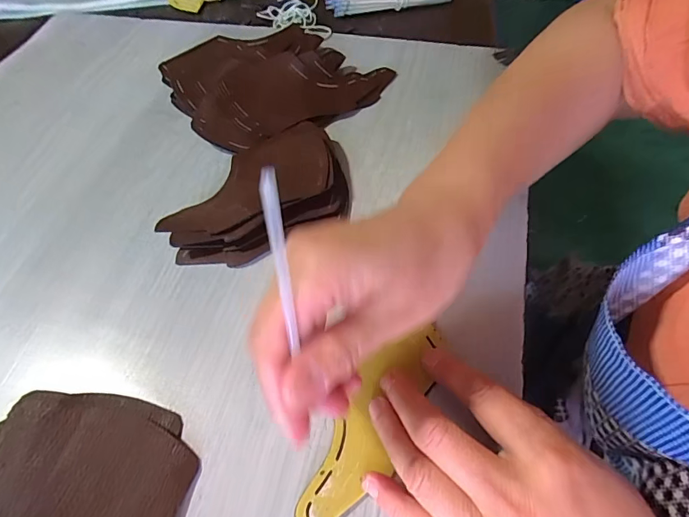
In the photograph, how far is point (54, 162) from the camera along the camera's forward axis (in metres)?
0.373

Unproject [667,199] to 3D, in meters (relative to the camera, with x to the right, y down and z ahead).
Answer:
(0.867, -0.157, 1.130)

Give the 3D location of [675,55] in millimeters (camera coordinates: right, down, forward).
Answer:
(197, -121, 252)

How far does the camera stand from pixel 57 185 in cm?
35.9

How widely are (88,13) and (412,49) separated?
417 mm

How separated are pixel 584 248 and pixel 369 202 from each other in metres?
1.087

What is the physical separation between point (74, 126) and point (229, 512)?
0.382 metres

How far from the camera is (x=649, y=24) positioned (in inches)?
10.23

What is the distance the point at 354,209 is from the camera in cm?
32.9

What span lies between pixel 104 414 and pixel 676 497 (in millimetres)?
298

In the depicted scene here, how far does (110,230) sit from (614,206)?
125.7 centimetres

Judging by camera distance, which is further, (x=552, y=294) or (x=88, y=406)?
(x=552, y=294)

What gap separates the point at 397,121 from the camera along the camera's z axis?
38.6 cm

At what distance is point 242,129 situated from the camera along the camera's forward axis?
34.8cm

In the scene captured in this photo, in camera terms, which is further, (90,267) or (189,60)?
(189,60)

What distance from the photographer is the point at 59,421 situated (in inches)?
8.99

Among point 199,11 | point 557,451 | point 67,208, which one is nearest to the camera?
point 557,451

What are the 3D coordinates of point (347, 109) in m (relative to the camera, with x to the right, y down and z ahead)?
(0.002, -0.140, 0.393)

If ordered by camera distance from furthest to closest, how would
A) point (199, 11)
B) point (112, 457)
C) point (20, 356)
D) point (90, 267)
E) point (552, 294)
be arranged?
1. point (199, 11)
2. point (552, 294)
3. point (90, 267)
4. point (20, 356)
5. point (112, 457)

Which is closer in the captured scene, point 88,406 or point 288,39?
point 88,406

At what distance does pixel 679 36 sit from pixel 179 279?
351 millimetres

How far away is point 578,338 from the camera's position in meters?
0.375

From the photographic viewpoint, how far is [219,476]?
224 millimetres
